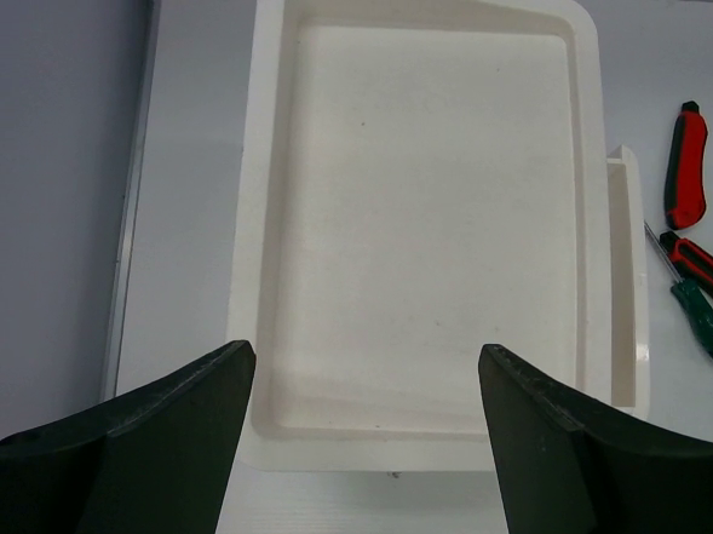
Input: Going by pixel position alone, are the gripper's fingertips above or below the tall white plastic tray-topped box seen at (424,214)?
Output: below
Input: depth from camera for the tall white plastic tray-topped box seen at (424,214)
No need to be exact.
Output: 26 centimeters
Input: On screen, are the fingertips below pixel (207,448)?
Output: nope
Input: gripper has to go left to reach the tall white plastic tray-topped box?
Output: nope
